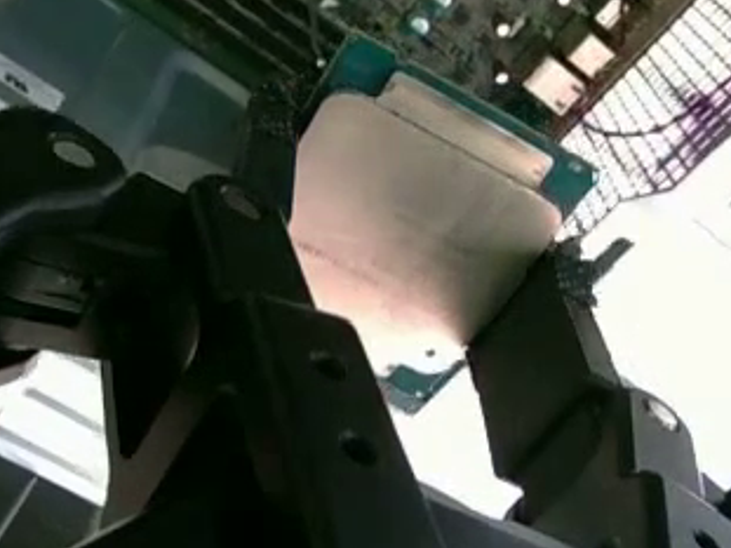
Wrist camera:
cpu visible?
yes

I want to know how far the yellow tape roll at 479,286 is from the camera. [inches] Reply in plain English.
The camera can't see the yellow tape roll from here.

